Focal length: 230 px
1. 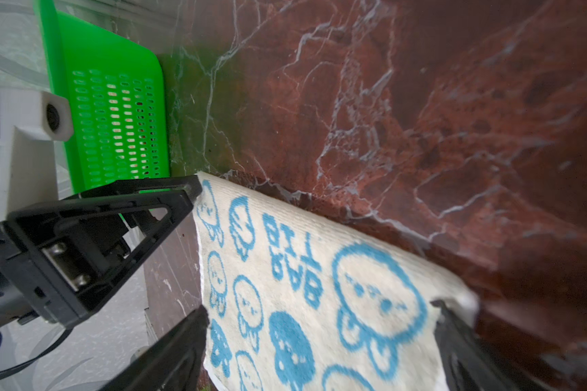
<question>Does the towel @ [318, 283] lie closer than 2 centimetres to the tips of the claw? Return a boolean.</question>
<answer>False</answer>
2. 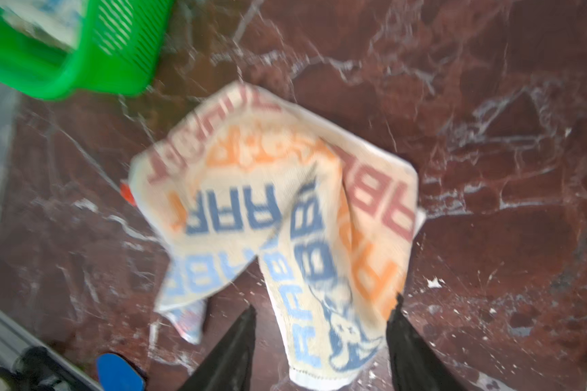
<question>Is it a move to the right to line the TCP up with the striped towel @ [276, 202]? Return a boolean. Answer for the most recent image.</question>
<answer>False</answer>
